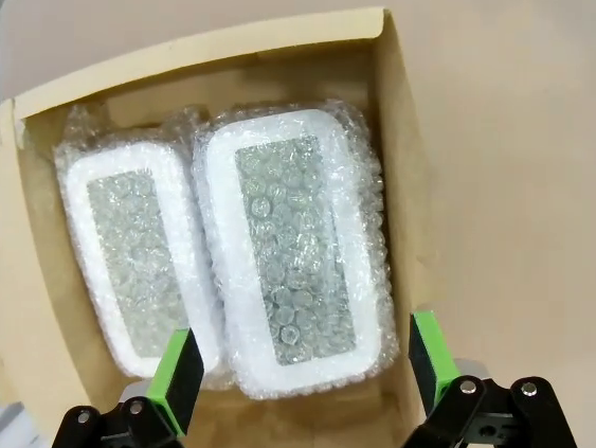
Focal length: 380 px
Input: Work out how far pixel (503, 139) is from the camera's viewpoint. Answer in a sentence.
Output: In this image, the depth of pixel (503, 139) is roughly 8.5 inches.
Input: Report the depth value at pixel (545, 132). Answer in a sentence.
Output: The image puts pixel (545, 132) at a depth of 8.3 inches.
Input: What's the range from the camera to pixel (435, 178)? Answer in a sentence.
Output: In camera coordinates, pixel (435, 178) has a depth of 8.9 inches.
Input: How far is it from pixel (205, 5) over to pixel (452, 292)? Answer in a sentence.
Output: Measured in 3D, the distance from pixel (205, 5) to pixel (452, 292) is 9.7 inches.
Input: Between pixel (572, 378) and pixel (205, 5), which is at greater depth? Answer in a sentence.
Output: Seen from the camera, of pixel (572, 378) and pixel (205, 5) the further one is pixel (572, 378).
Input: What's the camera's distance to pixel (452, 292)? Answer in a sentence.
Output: Relative to the camera, pixel (452, 292) sits at a depth of 9.5 inches.
